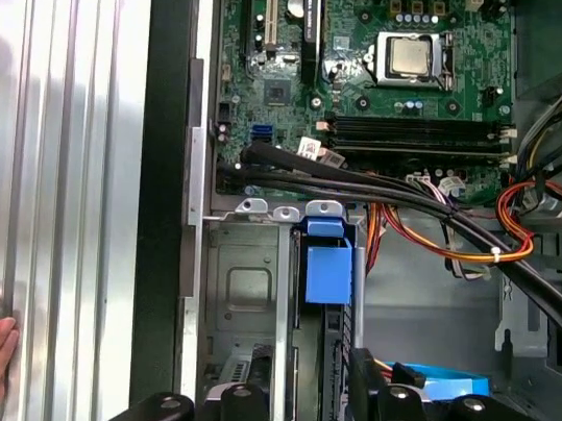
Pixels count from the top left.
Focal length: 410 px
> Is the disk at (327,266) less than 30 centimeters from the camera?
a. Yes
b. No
a. Yes
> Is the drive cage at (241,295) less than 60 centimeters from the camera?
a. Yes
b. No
a. Yes
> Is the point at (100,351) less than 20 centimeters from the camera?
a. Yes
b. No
b. No
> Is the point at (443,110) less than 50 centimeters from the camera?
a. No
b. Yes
b. Yes
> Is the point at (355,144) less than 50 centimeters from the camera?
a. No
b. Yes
b. Yes
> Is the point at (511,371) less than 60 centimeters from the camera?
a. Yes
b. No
a. Yes
